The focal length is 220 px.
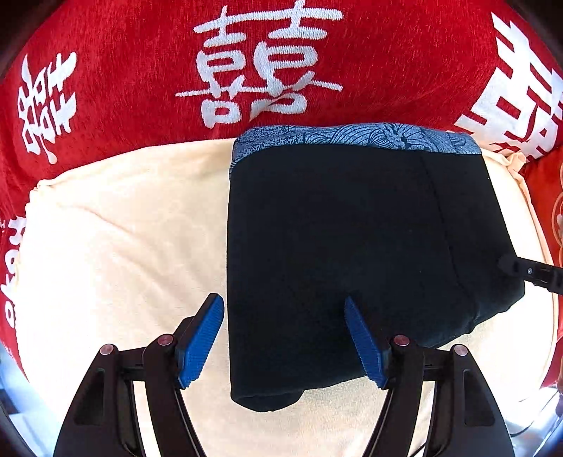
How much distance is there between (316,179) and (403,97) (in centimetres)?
15.8

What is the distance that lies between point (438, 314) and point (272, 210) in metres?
0.133

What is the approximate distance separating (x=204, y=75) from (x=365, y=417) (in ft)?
1.291

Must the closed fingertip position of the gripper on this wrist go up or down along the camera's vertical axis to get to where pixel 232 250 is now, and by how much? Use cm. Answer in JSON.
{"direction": "up", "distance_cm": 2.8}

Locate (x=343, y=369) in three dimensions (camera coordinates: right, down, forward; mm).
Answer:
(35, 74, 104)

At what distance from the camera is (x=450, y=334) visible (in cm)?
10.6

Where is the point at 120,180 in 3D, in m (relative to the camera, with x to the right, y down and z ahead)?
(-0.230, -0.084, 0.237)

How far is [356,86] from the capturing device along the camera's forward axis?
16.8 centimetres

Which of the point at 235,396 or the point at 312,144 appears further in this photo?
the point at 312,144

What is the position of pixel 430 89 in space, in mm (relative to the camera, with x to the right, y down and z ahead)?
(162, -165, 152)

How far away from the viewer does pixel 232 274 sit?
13.5cm

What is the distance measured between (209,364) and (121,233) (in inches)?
7.34

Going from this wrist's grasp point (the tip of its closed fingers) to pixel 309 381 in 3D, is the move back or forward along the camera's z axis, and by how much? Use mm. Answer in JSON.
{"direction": "back", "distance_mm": 27}

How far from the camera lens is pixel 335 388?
16.7 centimetres

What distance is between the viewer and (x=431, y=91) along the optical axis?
155 millimetres

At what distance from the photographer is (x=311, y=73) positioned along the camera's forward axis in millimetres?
159

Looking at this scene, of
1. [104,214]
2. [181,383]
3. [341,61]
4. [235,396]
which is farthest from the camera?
[104,214]

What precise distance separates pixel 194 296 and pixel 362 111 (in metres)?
0.264

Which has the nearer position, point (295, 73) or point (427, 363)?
point (427, 363)

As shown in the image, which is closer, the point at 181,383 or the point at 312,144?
the point at 181,383

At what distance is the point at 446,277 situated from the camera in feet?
0.396

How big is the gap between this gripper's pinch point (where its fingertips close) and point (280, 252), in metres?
0.027

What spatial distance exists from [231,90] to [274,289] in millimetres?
195

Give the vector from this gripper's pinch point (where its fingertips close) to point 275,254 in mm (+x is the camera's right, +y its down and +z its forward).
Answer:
(-4, -26, 1)

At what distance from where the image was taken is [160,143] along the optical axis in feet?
0.771

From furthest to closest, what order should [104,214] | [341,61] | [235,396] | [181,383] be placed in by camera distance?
[104,214] → [341,61] → [235,396] → [181,383]

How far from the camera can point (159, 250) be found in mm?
212
